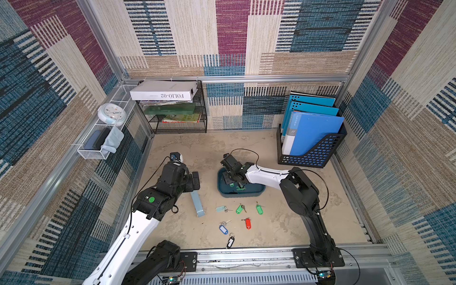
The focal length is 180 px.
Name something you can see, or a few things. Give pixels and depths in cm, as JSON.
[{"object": "colourful magazine on shelf", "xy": [183, 117], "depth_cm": 102.2}, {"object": "black mesh file holder", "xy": [317, 157], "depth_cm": 97.4}, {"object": "blue clip file folder", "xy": [306, 130], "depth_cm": 89.1}, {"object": "white folio box", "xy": [170, 89], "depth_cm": 83.2}, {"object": "aluminium front rail", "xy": [365, 265], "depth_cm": 73.5}, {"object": "green book on shelf", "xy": [184, 108], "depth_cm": 103.4}]
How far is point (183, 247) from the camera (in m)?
0.797
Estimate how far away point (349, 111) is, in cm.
99.8
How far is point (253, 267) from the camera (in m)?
0.744
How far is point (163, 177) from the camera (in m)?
0.518
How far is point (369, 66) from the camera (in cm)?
84.6
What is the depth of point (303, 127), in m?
0.911
